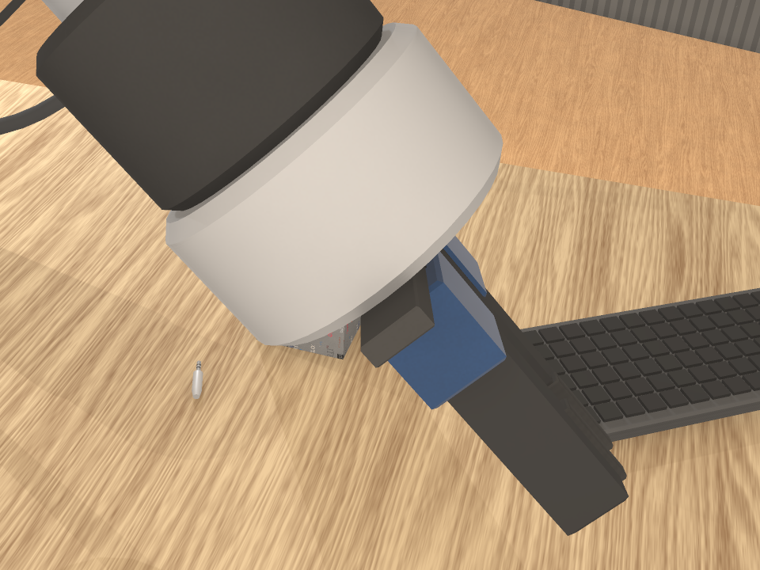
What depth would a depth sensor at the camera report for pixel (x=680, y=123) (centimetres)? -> 305.3cm
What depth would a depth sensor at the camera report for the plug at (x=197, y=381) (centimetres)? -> 75.0cm
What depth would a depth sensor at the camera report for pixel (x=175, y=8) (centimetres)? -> 19.4cm
